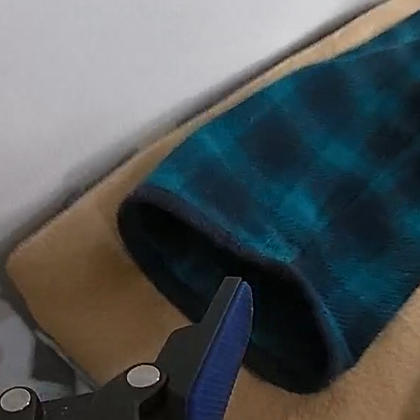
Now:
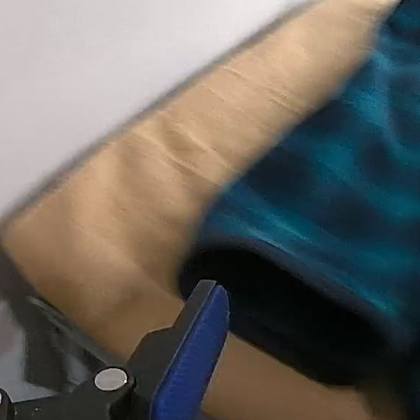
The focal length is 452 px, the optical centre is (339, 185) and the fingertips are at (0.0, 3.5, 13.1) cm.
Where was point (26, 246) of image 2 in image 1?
[31, 271]
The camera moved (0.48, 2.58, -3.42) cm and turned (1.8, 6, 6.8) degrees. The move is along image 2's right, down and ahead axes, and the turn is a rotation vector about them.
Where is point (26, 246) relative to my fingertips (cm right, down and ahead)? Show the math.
Same point in image 1: (31, 271)
Lens distortion: too large to triangulate
Depth ≈ 17.7 cm
Right of the camera ≈ -15.0 cm
Down from the camera ≈ 2.9 cm
Offset = (right, down, depth) − fingertips = (-15.0, 2.9, 17.7) − (0.0, 3.5, 13.1) = (-15.0, -0.6, 4.6) cm
Between the fingers? no
